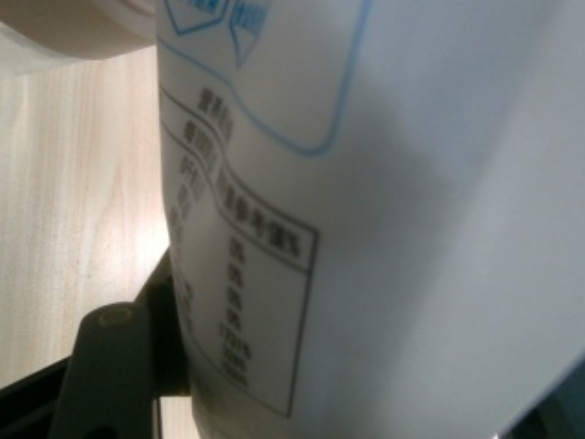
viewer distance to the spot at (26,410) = 6.6 centimetres
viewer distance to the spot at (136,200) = 21.4 centimetres
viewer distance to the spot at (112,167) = 19.7 centimetres
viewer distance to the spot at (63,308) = 15.6 centimetres
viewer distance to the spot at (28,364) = 13.8 centimetres
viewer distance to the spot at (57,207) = 15.9 centimetres
